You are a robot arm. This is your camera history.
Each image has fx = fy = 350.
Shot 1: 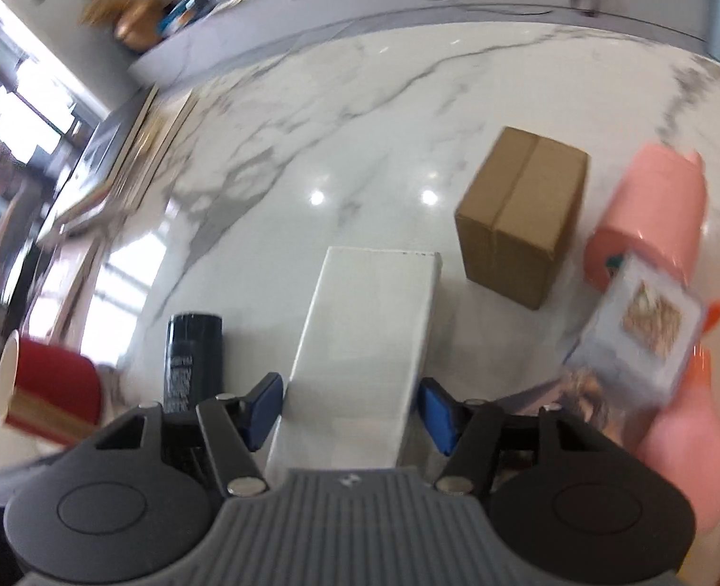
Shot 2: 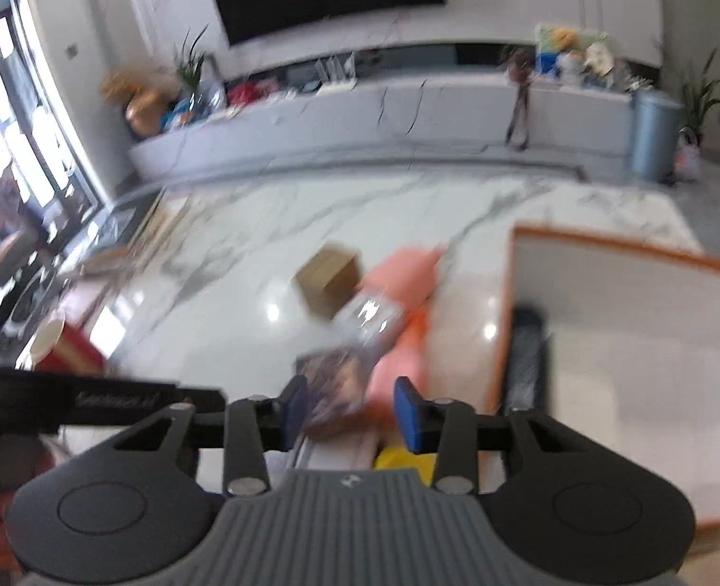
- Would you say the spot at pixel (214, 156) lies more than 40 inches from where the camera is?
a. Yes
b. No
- a
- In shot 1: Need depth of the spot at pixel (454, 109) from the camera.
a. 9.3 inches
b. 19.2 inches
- a
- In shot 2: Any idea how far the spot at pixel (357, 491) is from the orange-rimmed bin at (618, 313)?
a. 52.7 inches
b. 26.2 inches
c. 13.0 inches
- c
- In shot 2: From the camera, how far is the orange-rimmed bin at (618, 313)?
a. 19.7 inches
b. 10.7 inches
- b
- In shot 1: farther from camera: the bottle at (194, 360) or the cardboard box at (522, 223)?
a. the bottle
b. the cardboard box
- a
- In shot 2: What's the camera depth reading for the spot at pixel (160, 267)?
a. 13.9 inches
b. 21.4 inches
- b
